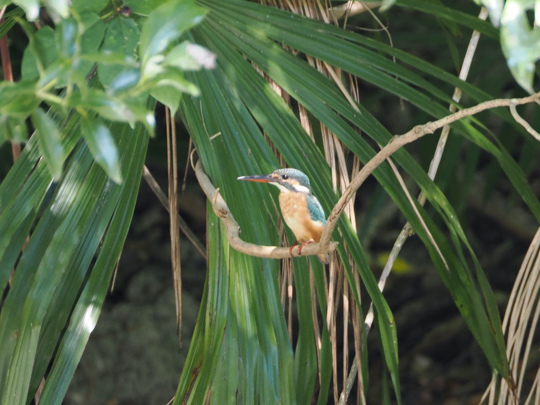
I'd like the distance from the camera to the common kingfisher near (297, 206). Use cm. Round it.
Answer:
100 centimeters.
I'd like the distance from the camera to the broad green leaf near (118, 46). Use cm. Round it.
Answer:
70 centimeters.
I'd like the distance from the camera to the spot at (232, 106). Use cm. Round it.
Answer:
98 centimeters.
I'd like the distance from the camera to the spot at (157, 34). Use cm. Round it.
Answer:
61 centimeters.
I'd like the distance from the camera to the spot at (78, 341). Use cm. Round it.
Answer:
88 centimeters.
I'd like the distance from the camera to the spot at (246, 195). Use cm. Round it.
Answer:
95 centimeters.
